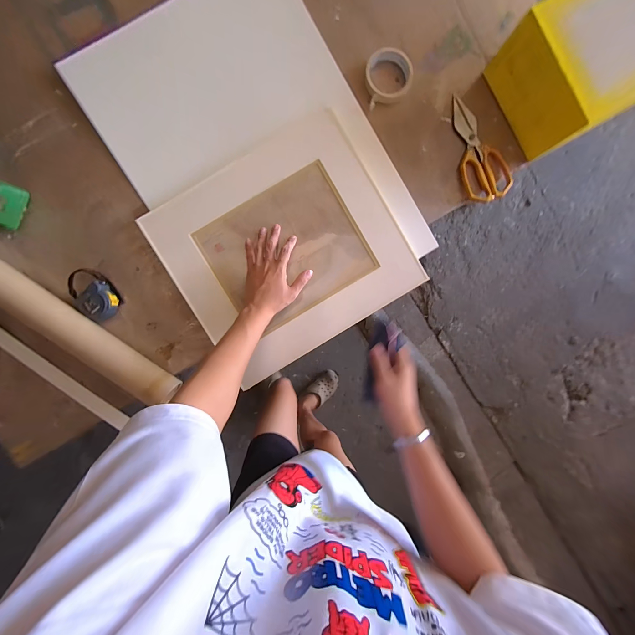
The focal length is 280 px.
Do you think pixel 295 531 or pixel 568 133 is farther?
pixel 568 133

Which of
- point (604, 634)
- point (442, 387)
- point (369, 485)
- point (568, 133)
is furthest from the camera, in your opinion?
point (442, 387)

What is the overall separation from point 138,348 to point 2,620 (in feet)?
1.393

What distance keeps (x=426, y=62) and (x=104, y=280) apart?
0.790m

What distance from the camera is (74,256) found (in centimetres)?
53.1

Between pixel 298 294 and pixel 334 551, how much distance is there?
385mm

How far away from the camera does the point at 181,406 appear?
0.333 metres

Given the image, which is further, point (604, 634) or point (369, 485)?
point (369, 485)

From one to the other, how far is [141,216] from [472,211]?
140.2 centimetres

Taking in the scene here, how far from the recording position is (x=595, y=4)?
45.4cm

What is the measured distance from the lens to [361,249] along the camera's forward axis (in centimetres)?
55.2

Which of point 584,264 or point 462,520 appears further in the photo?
point 584,264

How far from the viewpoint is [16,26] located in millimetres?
512

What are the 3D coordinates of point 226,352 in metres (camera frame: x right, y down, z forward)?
(-0.141, 0.055, 0.427)

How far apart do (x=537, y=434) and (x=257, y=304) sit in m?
1.587

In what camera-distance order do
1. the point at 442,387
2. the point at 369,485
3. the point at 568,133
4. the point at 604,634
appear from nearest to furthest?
1. the point at 604,634
2. the point at 568,133
3. the point at 369,485
4. the point at 442,387

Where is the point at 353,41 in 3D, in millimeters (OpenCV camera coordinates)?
(71, -551, 550)

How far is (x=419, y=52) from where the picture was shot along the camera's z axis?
0.568 metres

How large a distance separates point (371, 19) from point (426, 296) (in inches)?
40.78

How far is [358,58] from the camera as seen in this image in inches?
21.57

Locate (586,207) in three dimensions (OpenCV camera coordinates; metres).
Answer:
(1.336, -0.545, 1.371)

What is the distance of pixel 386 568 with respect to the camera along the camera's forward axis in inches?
12.18

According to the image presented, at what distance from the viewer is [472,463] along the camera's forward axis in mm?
1344
